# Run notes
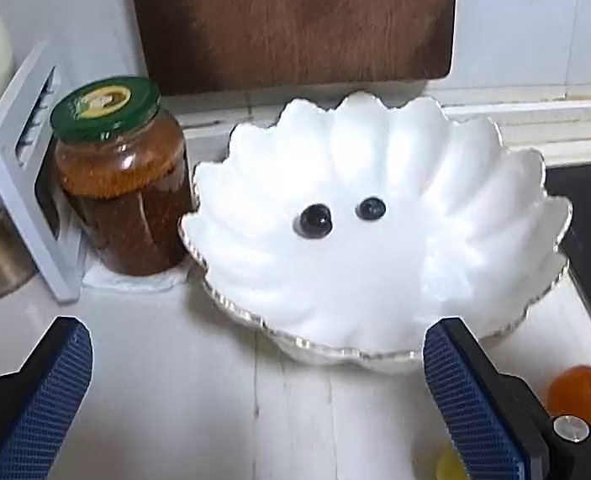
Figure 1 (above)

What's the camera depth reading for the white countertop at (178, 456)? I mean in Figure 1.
0.303 meters

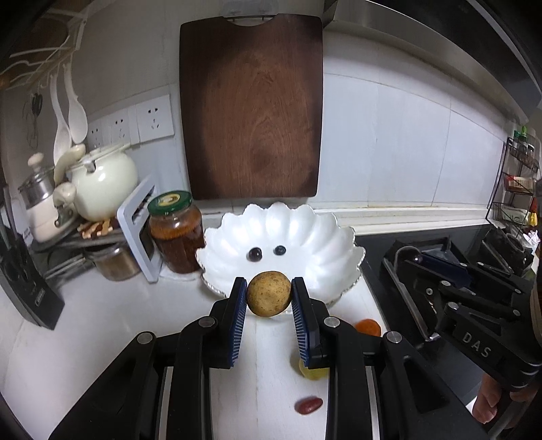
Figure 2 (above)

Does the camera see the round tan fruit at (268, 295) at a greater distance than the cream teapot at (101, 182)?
No

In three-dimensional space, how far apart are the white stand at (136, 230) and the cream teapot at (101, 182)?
0.112 meters

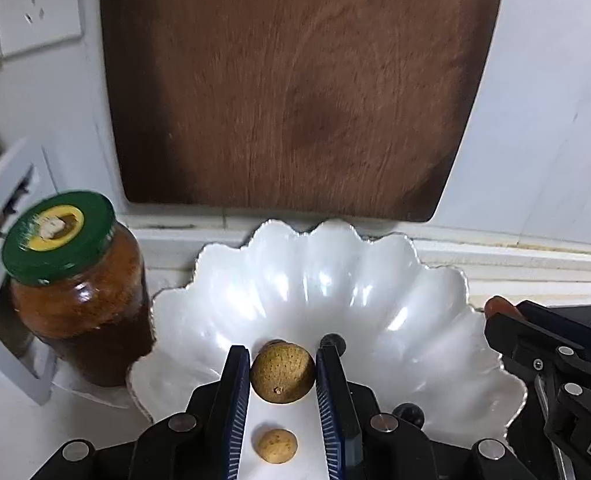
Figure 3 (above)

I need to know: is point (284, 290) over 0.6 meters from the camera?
No

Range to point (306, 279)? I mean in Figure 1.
0.395 meters

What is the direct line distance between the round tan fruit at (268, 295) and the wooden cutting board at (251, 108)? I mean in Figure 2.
0.341 meters

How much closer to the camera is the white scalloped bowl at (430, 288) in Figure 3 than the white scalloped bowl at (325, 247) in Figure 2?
0.102 meters

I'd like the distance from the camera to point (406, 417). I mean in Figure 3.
0.233 meters

